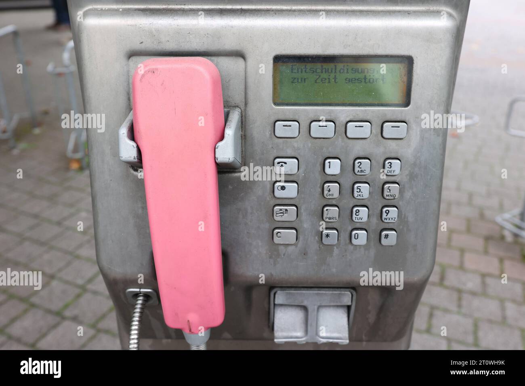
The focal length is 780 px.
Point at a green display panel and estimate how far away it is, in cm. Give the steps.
Position in the image: (341, 80)
Opposite edges: (273, 80), (411, 80)
Apparent span = 411 - 273 = 138 px
Actual span ≈ 10.9 cm
Depth = focal length · actual span / apparent span = 780 · 10.9 / 138 = 61.6 cm
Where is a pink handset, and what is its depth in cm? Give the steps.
Position in the image: (183, 185)
Opposite edges: (174, 59), (193, 332)
Apparent span = √((193 - 174)² + (332 - 59)²) = 274 px
Actual span ≈ 21.0 cm
Depth = focal length · actual span / apparent span = 780 · 21.0 / 274 = 59.8 cm
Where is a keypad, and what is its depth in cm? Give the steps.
Position in the image: (337, 188)
Opposite edges: (273, 206), (400, 170)
Apparent span = √((400 - 273)² + (206 - 170)²) = 132 px
Actual span ≈ 10.7 cm
Depth = focal length · actual span / apparent span = 780 · 10.7 / 132 = 63.2 cm
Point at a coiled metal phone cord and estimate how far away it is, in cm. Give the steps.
Position in the image: (137, 321)
Opposite edges: (133, 349), (141, 293)
Apparent span = √((141 - 133)² + (349 - 293)²) = 57 px
Actual span ≈ 4.7 cm
Depth = focal length · actual span / apparent span = 780 · 4.7 / 57 = 64.3 cm
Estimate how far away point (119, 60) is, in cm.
61.6
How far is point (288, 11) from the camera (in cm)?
60.5
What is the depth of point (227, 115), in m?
0.61
